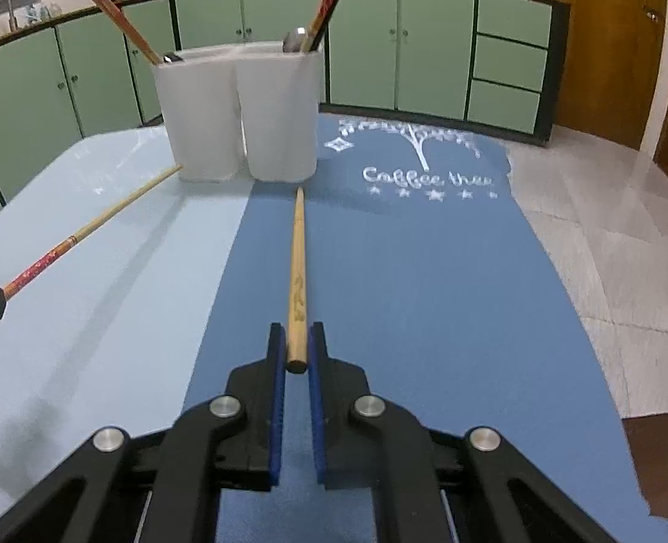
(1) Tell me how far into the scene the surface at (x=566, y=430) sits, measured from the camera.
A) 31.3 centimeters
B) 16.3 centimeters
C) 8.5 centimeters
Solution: B
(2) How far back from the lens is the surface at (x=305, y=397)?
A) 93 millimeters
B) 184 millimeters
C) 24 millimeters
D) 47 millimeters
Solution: B
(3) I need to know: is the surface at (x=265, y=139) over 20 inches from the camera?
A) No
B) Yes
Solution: A
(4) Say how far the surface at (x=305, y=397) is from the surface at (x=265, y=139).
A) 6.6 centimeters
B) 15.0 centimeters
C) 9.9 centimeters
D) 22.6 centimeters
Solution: D
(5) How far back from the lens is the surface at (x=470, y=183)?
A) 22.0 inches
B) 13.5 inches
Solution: B
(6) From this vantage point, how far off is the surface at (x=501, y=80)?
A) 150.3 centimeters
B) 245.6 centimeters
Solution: A
